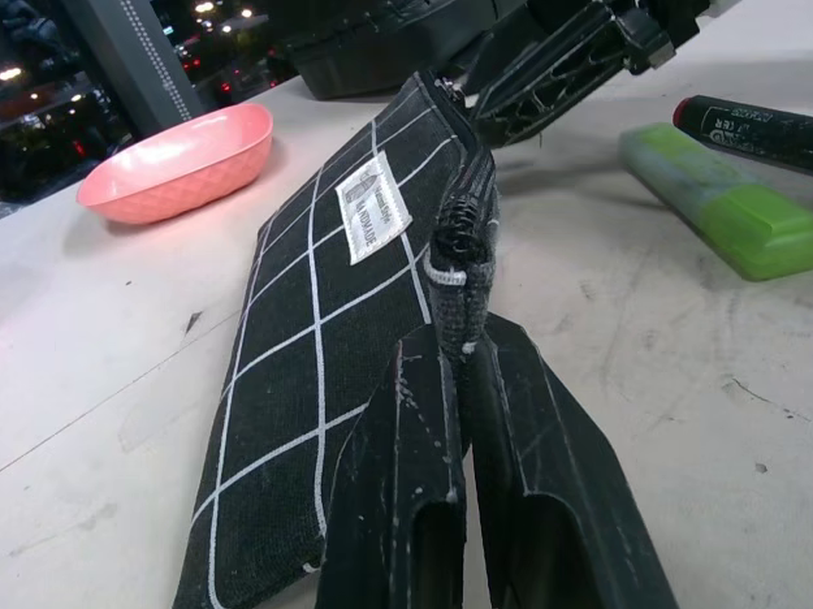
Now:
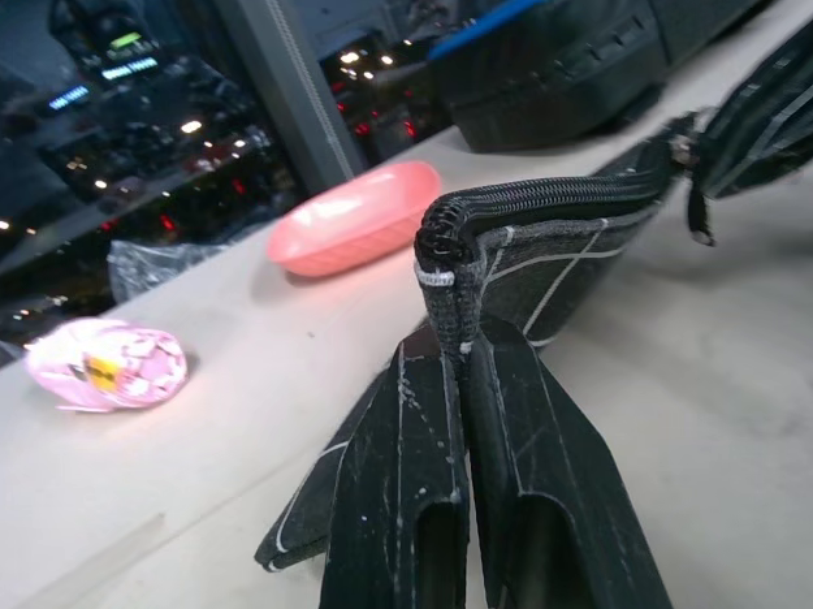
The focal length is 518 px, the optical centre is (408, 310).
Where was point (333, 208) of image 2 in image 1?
[159, 152]
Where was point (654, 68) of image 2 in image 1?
[484, 18]
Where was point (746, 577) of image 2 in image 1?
hidden
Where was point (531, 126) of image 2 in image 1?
[368, 70]
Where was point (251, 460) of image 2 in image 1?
[48, 415]
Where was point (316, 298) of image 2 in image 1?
[138, 246]
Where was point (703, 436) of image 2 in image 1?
hidden
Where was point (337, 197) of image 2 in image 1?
[164, 140]
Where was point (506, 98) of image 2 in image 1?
[342, 39]
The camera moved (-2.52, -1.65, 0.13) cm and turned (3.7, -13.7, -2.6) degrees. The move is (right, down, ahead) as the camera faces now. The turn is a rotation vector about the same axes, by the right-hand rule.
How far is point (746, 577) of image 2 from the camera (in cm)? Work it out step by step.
In image 1: hidden, so can't triangulate
Depth ≈ 12.6 cm
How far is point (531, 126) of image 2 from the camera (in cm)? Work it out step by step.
In image 1: (368, 70)
Lens distortion: small
Corrected for the turn = (368, 70) rotated by (-3.7, 13.7, 2.6) degrees = (502, 108)
Shift in x = 502 − 531 = -29 px
Pixels from centre = 502 − 408 = 94 px
Depth = (focal length × move right − pixels from centre × move ahead) ÷ shift = (518 × (-2.52) − 94 × 0.13) ÷ (-29) = (-1305.36 − 12.22) ÷ (-29) = -1317.58 ÷ (-29) = 45.4 cm
